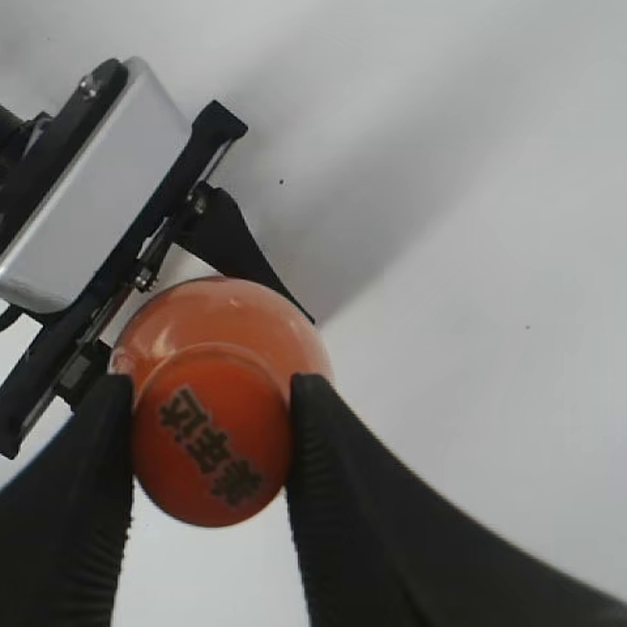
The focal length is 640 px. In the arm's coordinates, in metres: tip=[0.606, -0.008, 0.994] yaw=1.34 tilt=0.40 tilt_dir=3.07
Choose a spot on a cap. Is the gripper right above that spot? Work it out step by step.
Cap: at (210, 442)
Spot straight below the gripper: (213, 425)
Error right in the picture ≈ 0.000 m
Error up in the picture ≈ 0.000 m
Picture right, in the arm's axes = (cos(yaw), sin(yaw)) = (cos(1.34), sin(1.34)) = (0.229, 0.973)
Picture up, in the arm's axes = (-sin(yaw), cos(yaw)) = (-0.973, 0.229)
Move = error right · picture right + error up · picture up = 0.000 · (0.229, 0.973) + 0.000 · (-0.973, 0.229) = (0.000, 0.000) m
New position = tip + move = (0.606, -0.008) + (0.000, 0.000) = (0.606, -0.008) m
Distance to move = √(0.000² + 0.000²) = 0.000 m
Lined up (within 0.02 m)? 0.000 < 0.02, so yes
